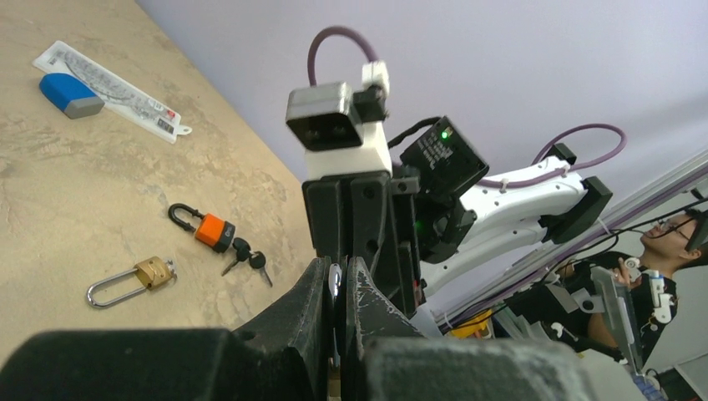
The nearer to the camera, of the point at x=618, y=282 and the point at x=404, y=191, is the point at x=404, y=191.
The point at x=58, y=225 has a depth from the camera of 33.3 cm.
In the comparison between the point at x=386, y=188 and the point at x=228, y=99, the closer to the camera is the point at x=386, y=188.
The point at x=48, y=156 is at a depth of 36.8 cm.
